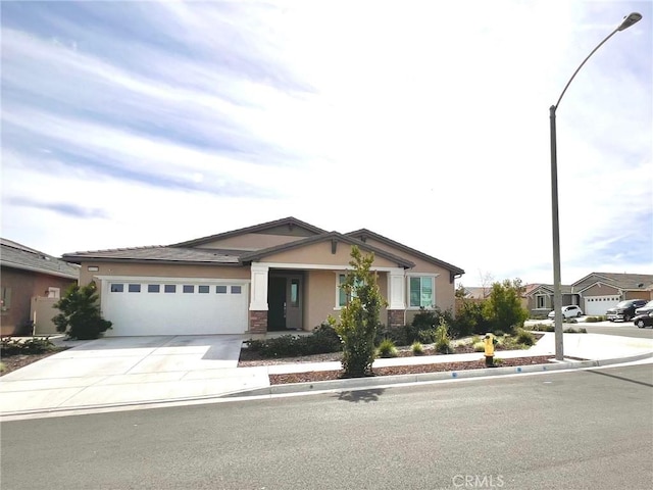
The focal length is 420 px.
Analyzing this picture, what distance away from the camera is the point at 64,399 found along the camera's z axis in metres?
7.83

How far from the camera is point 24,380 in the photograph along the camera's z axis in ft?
30.6

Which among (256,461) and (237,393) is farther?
(237,393)

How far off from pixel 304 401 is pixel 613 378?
724 cm

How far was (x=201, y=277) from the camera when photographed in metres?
17.5

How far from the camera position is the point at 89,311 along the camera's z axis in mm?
15672

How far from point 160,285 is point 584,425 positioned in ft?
50.2

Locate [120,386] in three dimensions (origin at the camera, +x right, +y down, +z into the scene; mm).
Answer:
(-4348, 2988, 8789)

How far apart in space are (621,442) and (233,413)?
5469mm

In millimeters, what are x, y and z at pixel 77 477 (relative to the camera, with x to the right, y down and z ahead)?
(-2685, 2498, 4473)

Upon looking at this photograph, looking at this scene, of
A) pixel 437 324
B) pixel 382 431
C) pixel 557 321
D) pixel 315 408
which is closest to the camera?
pixel 382 431

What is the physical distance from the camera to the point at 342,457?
15.8 ft

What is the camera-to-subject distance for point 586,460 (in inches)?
183

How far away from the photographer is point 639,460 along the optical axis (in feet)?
15.3

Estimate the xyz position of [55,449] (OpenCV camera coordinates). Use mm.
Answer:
(-3465, 2617, 5316)

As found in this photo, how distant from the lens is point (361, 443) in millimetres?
5273

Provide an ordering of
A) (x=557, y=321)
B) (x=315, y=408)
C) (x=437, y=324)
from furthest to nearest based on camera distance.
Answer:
(x=437, y=324), (x=557, y=321), (x=315, y=408)

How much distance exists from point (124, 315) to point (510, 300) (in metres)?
16.7

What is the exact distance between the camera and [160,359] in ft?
38.0

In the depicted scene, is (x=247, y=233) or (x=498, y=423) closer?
(x=498, y=423)

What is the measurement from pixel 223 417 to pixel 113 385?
3.70 metres

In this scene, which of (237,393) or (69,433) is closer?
(69,433)

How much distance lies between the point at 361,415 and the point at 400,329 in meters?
10.3
